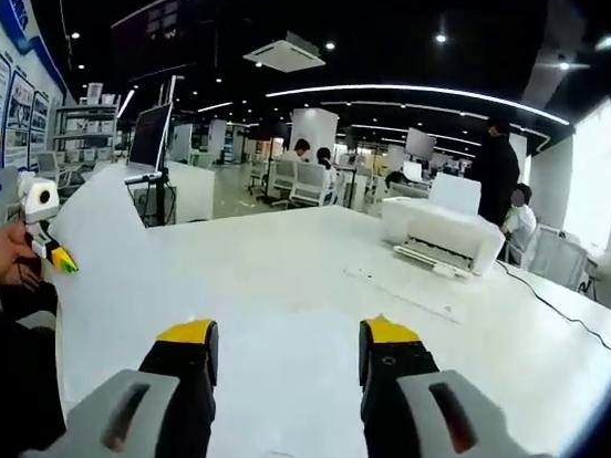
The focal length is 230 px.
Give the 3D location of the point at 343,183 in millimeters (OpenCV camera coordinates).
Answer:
(633, -749, 3750)

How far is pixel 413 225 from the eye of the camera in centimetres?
69.3

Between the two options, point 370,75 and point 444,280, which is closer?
point 444,280

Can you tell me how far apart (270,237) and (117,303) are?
0.455 meters

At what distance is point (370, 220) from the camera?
3.452ft

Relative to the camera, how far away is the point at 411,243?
719mm

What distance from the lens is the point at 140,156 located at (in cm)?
67.9

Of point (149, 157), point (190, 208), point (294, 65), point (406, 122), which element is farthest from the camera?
point (406, 122)

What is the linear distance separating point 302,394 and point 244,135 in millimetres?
5376

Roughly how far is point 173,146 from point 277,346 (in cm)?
434.8

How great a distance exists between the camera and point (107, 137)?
3076mm

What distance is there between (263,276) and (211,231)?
0.877 feet

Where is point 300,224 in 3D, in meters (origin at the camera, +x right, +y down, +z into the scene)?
(-0.018, -0.018, 0.843)

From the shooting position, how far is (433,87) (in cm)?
300.7

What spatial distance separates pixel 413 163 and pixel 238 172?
3695mm

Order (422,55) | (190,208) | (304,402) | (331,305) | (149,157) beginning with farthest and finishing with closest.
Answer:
(422,55), (190,208), (149,157), (331,305), (304,402)

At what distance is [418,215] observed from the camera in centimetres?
66.3

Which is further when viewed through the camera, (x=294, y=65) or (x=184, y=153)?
(x=184, y=153)

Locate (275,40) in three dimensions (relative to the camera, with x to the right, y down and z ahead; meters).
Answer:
(-0.344, -2.444, 2.277)

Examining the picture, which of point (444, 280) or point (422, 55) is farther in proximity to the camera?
point (422, 55)

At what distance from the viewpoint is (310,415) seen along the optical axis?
0.603 feet

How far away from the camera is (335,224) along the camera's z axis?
917 millimetres

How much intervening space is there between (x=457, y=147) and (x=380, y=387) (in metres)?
6.401
